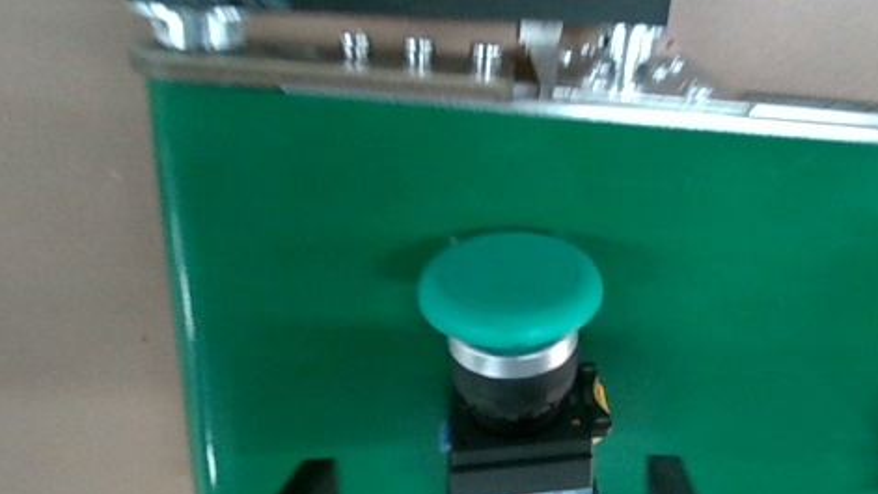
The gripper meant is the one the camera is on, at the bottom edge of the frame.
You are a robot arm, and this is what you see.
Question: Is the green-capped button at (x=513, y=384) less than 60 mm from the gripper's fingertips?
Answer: yes

